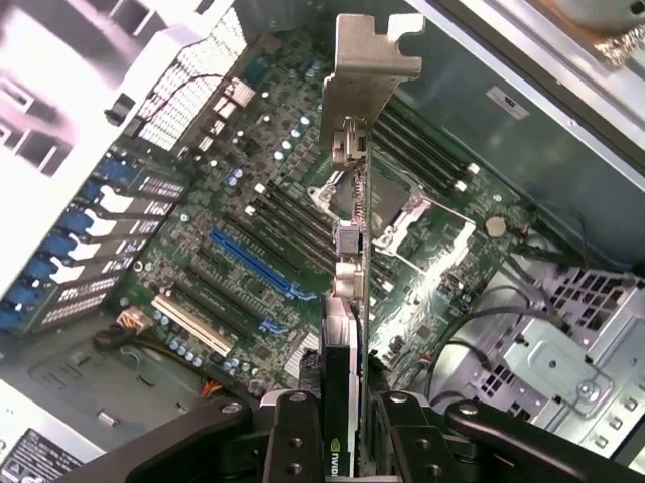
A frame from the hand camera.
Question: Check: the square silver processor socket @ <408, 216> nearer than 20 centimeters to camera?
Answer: Nope

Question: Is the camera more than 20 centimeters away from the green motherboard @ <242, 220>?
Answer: Yep

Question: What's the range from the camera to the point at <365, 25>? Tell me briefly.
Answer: Maybe 11.1 centimeters.

